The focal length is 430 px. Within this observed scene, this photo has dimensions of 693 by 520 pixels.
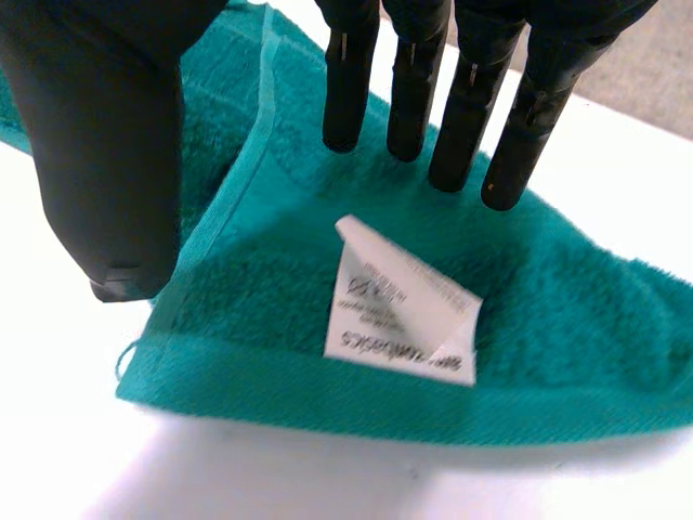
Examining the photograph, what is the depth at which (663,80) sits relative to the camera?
0.547m

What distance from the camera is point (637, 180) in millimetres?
359

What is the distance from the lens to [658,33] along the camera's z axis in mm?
530

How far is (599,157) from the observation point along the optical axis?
0.380 meters

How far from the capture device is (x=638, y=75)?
557 millimetres

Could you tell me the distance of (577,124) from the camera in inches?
18.10

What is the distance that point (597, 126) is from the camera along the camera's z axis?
1.570 feet

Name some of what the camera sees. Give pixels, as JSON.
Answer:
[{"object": "white label", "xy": [402, 304]}]

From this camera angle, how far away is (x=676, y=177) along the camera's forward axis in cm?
39.5

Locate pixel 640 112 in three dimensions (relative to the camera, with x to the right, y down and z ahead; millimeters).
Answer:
(404, -196, 573)

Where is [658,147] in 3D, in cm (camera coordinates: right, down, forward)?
(35.2, -12.1, 47.0)
